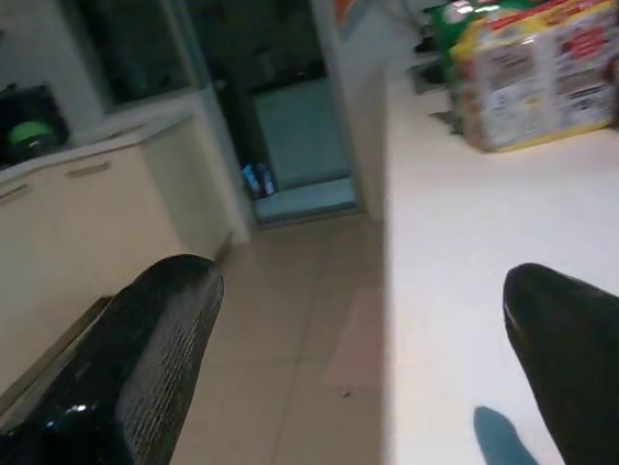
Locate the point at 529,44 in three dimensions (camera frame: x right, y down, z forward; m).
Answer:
(0.217, -0.186, 0.435)

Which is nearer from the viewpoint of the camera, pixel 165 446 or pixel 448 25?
pixel 165 446

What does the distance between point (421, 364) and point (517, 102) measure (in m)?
0.349

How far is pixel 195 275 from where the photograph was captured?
3.44 inches

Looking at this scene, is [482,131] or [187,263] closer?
[187,263]

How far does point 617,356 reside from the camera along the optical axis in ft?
0.207

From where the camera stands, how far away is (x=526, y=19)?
1.494 feet

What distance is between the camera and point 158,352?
2.71 inches

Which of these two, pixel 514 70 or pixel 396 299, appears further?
pixel 514 70

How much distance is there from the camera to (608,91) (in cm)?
44.5

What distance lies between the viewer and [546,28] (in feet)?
1.426

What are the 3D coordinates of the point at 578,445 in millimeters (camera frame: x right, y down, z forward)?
(44, 35, 71)

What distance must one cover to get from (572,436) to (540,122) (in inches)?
18.26

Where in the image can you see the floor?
[291,418]

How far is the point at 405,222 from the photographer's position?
385mm

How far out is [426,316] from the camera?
0.840 ft

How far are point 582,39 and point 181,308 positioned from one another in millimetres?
496
